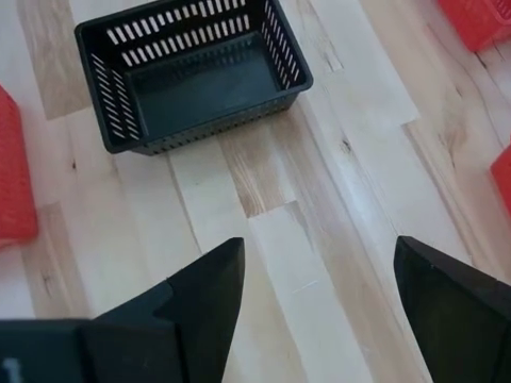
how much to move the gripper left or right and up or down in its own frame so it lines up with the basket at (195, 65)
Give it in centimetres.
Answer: Left 9.6 centimeters, up 5.6 centimeters.
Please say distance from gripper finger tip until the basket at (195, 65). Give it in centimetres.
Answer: 26.6 centimeters.
